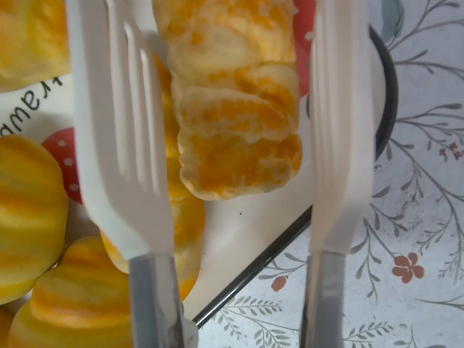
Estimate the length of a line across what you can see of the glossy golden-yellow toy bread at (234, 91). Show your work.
True size ≈ 5.5 cm
Endpoints: (172, 95), (298, 87)
Size in pixels = √((298 - 172)² + (95 - 87)²) = 126 px
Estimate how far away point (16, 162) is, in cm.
12.7
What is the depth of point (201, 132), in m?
0.105
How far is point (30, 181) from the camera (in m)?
0.128
